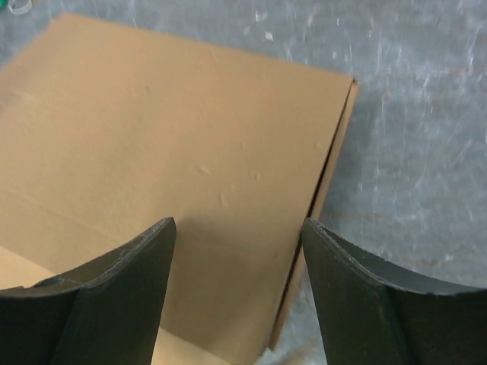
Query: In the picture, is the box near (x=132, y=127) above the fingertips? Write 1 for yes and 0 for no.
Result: 1
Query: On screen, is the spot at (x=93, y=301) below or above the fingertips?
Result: below
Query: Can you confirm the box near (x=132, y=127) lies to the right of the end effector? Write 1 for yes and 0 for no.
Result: 0
